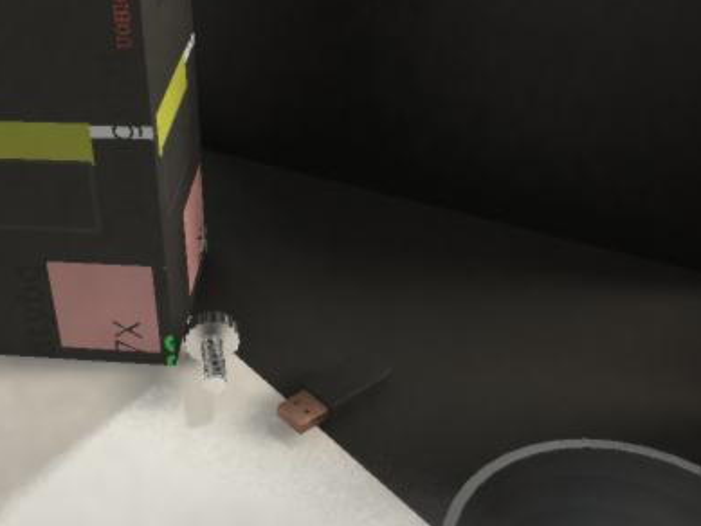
dist the bolt at (211, 346) to the spot at pixel (101, 24)? No need to be exact.
=> They're about 116 mm apart.
For this image, determine the depth of the bolt at (211, 346). No need to be exact.
=> It's roughly 324 mm from the lens.
Compute the depth of the box at (38, 15) in camera coordinates. No need to be exact.
=> Estimated at 259 mm.
